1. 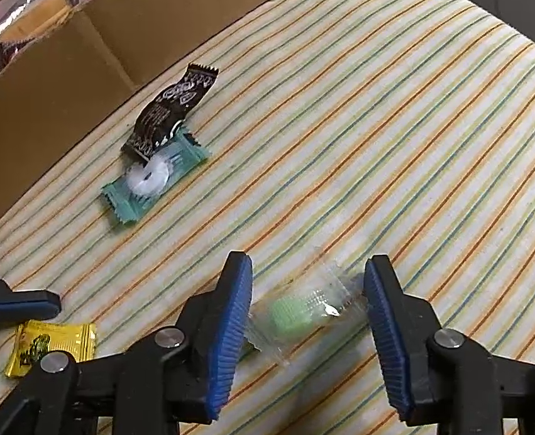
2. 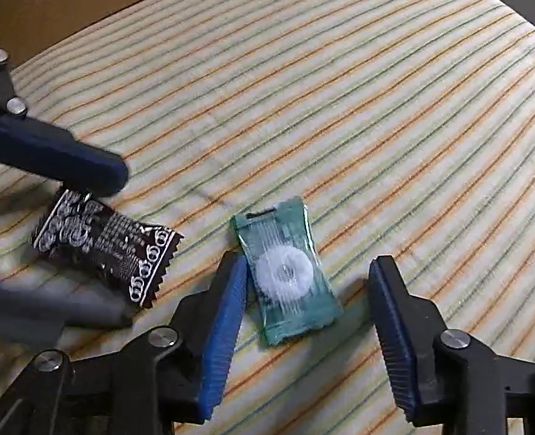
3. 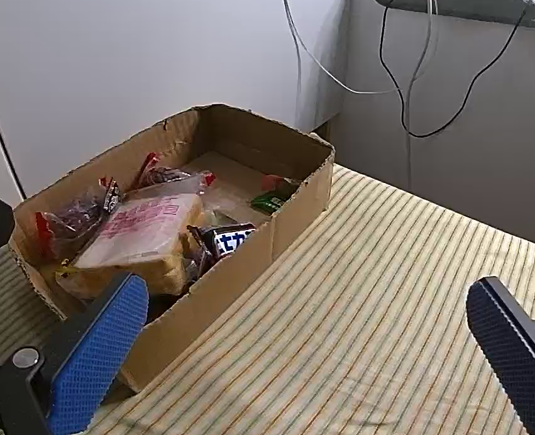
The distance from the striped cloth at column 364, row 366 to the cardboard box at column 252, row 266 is 10.9 centimetres.
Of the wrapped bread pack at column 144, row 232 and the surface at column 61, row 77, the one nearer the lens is the wrapped bread pack at column 144, row 232.
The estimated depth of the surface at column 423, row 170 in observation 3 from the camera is 71.7 centimetres.
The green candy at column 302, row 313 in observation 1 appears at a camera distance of 12.6 centimetres.
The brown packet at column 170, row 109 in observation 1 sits 15.4 centimetres from the camera.
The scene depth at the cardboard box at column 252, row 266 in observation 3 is 28.6 centimetres.
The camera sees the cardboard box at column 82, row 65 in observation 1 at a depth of 14.1 centimetres.
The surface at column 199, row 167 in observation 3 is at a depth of 41.2 centimetres.
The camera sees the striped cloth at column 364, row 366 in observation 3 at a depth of 24.8 centimetres.
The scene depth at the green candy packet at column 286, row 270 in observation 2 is 12.4 centimetres.
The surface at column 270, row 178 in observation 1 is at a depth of 14.6 centimetres.
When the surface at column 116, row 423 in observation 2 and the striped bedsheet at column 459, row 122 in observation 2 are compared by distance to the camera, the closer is the surface at column 116, row 423 in observation 2.
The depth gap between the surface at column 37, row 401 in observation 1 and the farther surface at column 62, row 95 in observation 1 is 8.4 centimetres.
